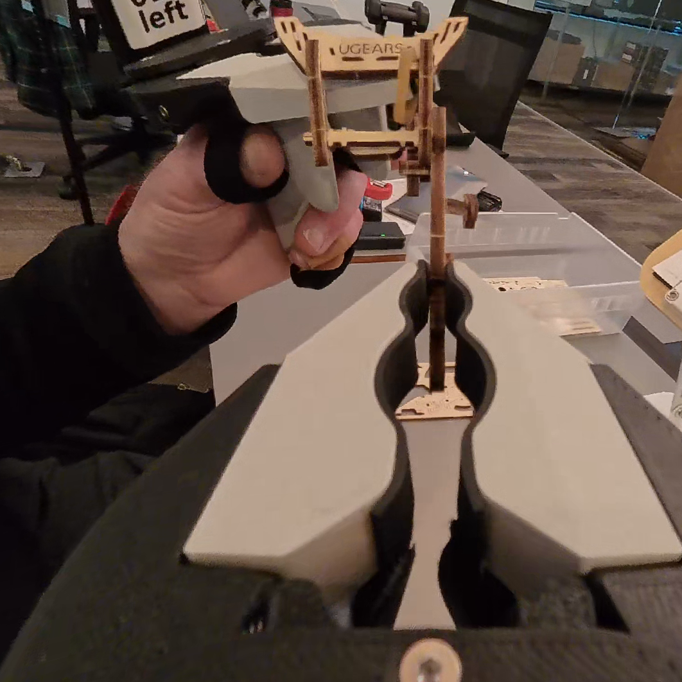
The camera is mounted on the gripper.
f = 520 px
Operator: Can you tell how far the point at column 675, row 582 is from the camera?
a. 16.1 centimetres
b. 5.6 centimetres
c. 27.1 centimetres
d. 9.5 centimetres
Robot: b
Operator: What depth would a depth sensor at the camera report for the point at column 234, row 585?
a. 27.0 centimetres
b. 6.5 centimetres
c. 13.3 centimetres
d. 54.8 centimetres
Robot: b
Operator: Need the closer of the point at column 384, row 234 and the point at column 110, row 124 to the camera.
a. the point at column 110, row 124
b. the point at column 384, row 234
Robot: b
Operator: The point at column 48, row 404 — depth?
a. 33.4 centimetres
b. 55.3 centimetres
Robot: a
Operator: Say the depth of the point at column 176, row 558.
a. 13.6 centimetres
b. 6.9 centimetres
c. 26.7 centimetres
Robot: b
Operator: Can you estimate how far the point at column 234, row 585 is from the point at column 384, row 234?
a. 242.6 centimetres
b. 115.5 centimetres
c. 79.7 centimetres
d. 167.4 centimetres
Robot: c
